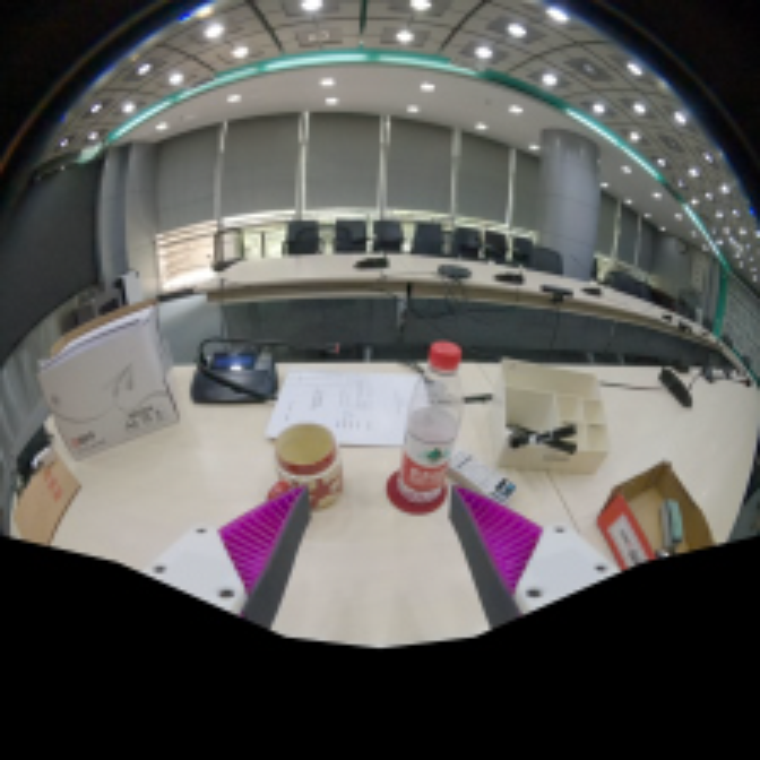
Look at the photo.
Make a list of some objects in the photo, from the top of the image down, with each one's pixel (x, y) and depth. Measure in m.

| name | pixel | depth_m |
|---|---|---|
| black office chair | [303, 235] | 3.964 |
| black office chair | [351, 235] | 4.148 |
| black office chair | [388, 235] | 4.463 |
| black office chair | [425, 239] | 4.456 |
| black office chair | [466, 242] | 4.778 |
| black office chair | [497, 245] | 5.060 |
| black office chair | [520, 249] | 5.076 |
| black office chair | [544, 259] | 2.854 |
| beige compartment organizer | [530, 395] | 0.483 |
| clear plastic bottle | [435, 405] | 0.302 |
| white paper sheet | [357, 408] | 0.556 |
| red round coaster | [395, 493] | 0.404 |

